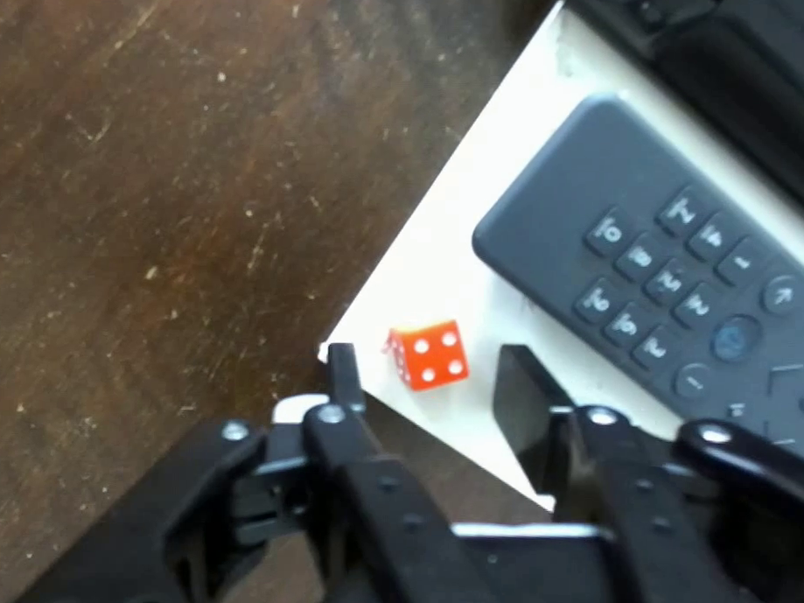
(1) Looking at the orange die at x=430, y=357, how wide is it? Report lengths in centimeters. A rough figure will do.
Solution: ~2 cm.
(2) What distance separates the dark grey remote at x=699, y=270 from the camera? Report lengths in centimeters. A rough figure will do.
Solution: ~15 cm.
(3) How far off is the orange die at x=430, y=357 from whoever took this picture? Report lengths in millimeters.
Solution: ~157 mm.
